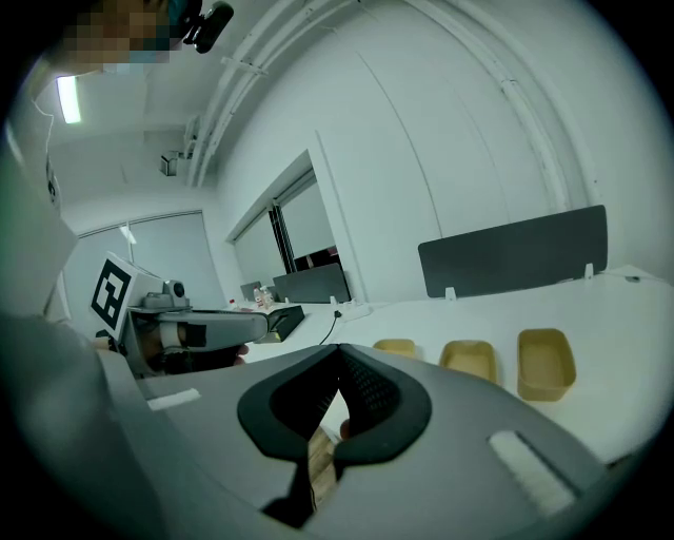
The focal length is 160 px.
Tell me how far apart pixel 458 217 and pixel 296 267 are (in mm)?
1346

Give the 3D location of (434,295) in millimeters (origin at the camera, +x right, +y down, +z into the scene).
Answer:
(393, 122, 595)

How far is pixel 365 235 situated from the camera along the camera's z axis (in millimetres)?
835

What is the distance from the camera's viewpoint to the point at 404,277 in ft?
2.506

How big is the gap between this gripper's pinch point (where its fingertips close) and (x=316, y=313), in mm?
826

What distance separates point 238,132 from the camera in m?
1.386

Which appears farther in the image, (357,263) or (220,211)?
(220,211)

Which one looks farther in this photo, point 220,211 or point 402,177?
point 220,211

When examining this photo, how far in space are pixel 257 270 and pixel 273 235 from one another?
66.1 cm

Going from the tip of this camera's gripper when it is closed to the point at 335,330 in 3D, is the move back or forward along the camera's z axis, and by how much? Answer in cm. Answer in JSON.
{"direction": "forward", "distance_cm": 53.6}

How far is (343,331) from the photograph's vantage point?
2.029 feet

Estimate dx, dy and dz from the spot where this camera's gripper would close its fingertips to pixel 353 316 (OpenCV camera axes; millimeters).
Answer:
(70, 176, 591)

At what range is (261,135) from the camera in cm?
114.1

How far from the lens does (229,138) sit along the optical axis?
5.137ft

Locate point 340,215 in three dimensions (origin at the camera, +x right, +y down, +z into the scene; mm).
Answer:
(7, -285, 868)

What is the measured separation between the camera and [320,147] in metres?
0.831

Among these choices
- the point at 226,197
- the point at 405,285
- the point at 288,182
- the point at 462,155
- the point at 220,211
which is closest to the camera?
the point at 462,155

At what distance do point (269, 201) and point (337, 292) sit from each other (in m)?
1.194

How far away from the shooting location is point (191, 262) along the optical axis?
178.0 cm

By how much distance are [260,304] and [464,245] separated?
1485mm

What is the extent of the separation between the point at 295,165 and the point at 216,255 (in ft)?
6.442

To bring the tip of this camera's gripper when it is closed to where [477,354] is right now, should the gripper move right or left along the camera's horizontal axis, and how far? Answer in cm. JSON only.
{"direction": "right", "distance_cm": 31.9}

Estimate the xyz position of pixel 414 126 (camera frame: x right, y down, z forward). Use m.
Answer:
(0.342, -0.642, 0.544)

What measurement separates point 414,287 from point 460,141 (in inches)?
27.53

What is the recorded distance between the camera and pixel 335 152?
0.804 m

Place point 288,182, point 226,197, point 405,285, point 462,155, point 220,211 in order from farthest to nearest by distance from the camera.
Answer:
point 220,211 → point 226,197 → point 288,182 → point 405,285 → point 462,155

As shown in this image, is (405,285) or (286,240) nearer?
(405,285)
